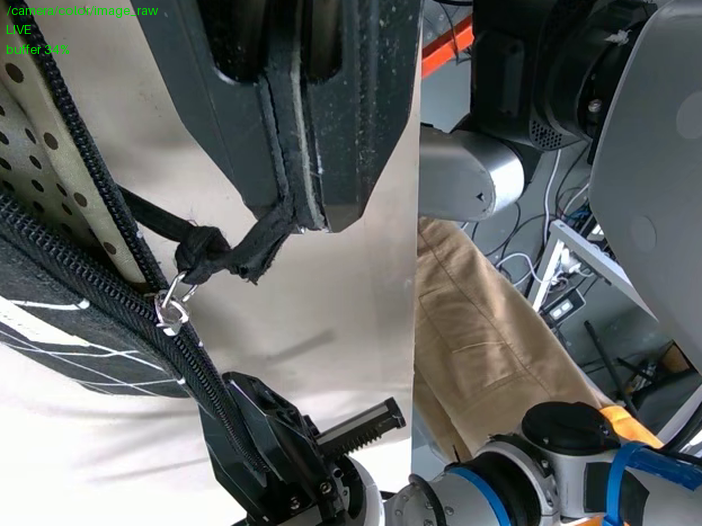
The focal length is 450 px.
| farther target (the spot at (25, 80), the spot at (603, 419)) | spot at (603, 419) |
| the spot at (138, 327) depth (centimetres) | 10.5 |
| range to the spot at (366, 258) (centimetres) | 26.9 |
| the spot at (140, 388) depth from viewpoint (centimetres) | 16.2 |
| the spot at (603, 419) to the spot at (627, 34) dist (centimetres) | 25.4 |
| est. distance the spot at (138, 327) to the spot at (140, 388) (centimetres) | 7.0 |
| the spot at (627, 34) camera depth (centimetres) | 26.3 |
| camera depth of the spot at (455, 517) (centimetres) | 26.8 |
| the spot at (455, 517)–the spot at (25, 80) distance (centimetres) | 29.2 |
